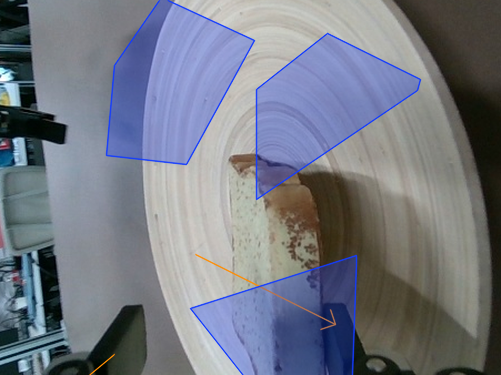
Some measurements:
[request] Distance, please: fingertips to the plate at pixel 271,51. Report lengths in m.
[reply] 0.148 m
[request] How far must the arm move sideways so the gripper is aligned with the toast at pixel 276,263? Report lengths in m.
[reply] Right: 0.016 m
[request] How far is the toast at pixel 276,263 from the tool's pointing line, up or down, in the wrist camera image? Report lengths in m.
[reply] Up: 0.026 m
